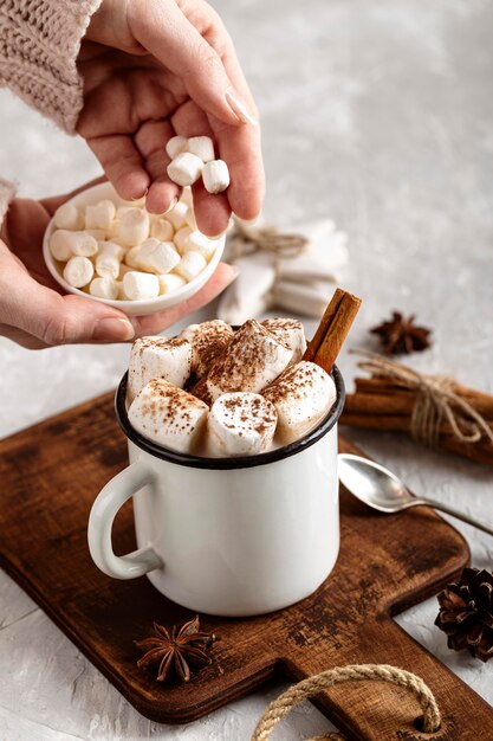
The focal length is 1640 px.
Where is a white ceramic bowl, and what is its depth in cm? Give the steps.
Position in the image: (125, 305)
Opposite edges: (47, 225), (189, 296)
Size in the image = √((189 − 47)² + (296 − 225)²) = 159 px
True size ≈ 6.9 cm
Distance = focal length × true size ÷ size in the image = 1640 × 6.9 ÷ 159 = 71.2 cm
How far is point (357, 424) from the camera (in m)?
0.754
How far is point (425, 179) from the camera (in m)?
0.979
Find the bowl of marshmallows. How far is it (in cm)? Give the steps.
Position in the image: (137, 238)
Opposite edges: (62, 285), (227, 186)
Size in the image = √((227 − 62)² + (285 − 186)²) = 192 px
True size ≈ 8.5 cm
Distance = focal length × true size ÷ size in the image = 1640 × 8.5 ÷ 192 = 72.6 cm
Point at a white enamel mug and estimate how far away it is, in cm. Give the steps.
Position in the image: (226, 521)
Opposite edges: (89, 530), (337, 514)
Size in the image = √((337 − 89)² + (530 − 514)²) = 249 px
True size ≈ 9.5 cm
Distance = focal length × true size ÷ size in the image = 1640 × 9.5 ÷ 249 = 62.6 cm
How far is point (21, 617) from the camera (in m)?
0.666
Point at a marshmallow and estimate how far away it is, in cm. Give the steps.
Position in the image: (248, 361)
Opposite edges: (208, 392), (280, 340)
Size in the image = √((280 − 208)² + (392 − 340)²) = 89 px
True size ≈ 3.4 cm
Distance = focal length × true size ÷ size in the image = 1640 × 3.4 ÷ 89 = 62.7 cm
